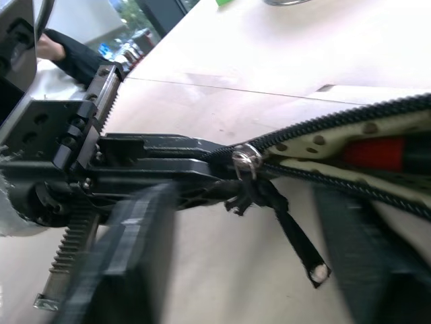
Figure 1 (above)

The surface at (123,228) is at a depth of 0.066 metres.
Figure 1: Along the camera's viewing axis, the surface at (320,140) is 0.078 metres out.
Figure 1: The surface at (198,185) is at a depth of 0.105 metres.
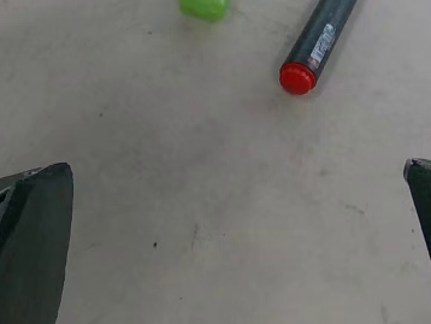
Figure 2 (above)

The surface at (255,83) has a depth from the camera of 0.208 metres.
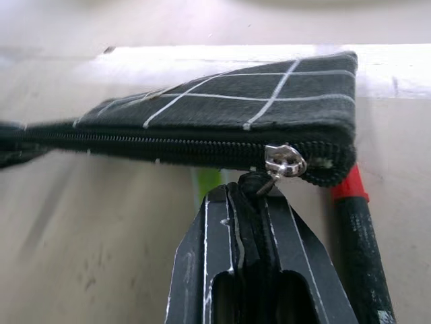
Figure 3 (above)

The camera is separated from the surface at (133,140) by 0.092 metres.
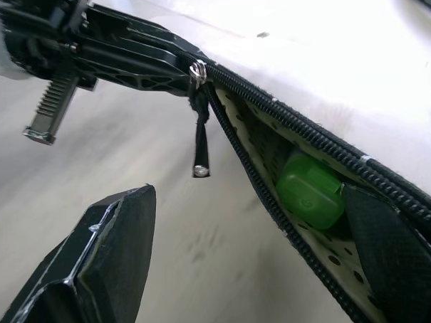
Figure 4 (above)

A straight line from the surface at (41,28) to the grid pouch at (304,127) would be 0.139 metres long.
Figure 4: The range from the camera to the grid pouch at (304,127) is 0.090 metres.
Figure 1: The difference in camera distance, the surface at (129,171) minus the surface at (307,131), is 0.031 metres.
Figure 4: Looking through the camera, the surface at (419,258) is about 0.062 metres away.
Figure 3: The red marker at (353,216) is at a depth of 0.120 metres.
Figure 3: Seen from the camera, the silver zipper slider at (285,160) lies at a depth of 0.067 metres.
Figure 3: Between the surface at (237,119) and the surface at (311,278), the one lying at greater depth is the surface at (237,119).
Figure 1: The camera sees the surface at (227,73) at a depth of 0.336 metres.
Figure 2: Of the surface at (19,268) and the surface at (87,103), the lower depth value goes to the surface at (19,268).
